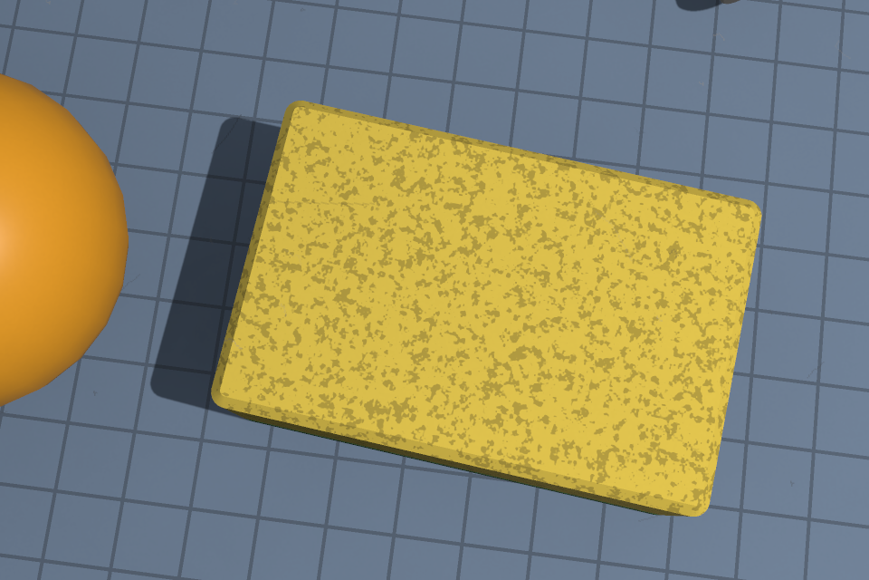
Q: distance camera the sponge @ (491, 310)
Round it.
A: Approximately 9 in.
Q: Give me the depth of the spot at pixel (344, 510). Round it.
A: Approximately 10 in.
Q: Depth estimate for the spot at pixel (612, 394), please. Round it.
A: Its depth is about 8 in.
